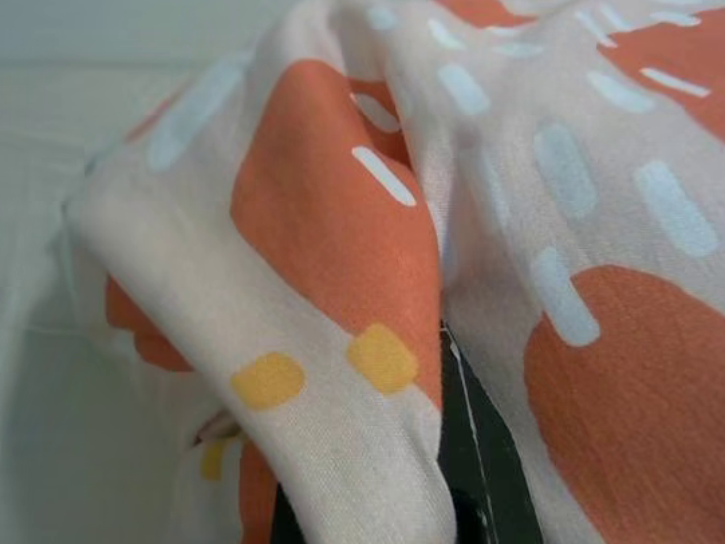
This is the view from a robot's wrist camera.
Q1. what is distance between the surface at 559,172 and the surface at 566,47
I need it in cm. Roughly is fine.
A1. The actual distance between the surface at 559,172 and the surface at 566,47 is close to 5 centimeters.

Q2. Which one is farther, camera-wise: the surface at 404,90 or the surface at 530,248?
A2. Of the surface at 404,90 and the surface at 530,248, the camera is farther from the surface at 404,90.

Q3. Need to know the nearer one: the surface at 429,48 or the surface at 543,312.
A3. Of the surface at 429,48 and the surface at 543,312, the lower depth value goes to the surface at 543,312.

